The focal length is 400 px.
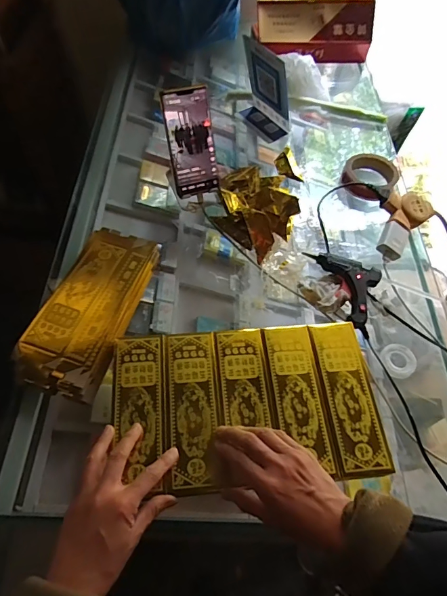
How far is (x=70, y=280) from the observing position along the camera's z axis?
1.897 feet

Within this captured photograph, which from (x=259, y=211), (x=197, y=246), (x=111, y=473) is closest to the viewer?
(x=111, y=473)

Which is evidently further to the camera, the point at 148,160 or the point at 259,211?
the point at 148,160

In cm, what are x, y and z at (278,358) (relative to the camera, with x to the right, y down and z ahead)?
(7.2, 8.0, 52.4)

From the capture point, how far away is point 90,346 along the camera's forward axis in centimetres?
52.2

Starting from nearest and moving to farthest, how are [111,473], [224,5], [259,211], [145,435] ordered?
[111,473], [145,435], [259,211], [224,5]

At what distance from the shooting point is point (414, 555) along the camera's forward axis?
34.1cm

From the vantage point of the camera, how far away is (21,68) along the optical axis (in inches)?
36.49

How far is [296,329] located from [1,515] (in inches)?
16.41

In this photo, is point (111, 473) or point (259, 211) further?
point (259, 211)

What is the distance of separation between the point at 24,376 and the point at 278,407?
0.33m

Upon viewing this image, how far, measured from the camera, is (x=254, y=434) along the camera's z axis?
434 mm

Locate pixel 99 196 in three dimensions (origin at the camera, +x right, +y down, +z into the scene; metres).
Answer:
(-0.227, -0.187, 0.732)

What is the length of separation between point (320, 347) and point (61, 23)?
1.07 metres

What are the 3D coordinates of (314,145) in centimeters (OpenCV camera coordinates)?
(23.3, -38.8, 102.0)

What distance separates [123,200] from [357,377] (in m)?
0.51

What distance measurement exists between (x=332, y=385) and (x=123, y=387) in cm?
26.2

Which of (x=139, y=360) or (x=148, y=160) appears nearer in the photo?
(x=139, y=360)

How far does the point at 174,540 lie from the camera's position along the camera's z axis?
108.8 cm

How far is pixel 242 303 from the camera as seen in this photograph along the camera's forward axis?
27.98 inches

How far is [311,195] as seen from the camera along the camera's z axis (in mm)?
1044

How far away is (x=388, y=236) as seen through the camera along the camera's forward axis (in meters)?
0.64

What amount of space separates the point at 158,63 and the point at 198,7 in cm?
14.5
